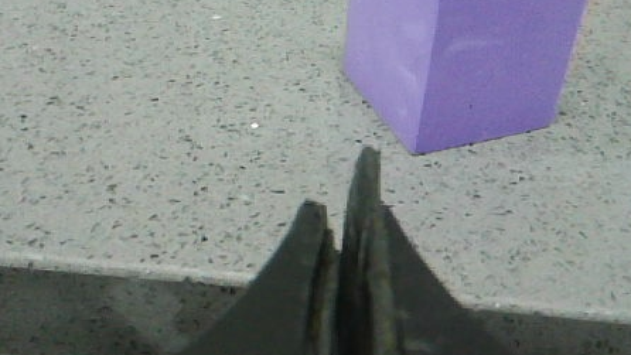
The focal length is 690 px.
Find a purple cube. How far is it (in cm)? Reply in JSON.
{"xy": [461, 34], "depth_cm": 21.6}
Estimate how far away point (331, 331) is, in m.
0.105
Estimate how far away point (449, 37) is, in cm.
21.5
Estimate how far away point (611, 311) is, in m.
0.186
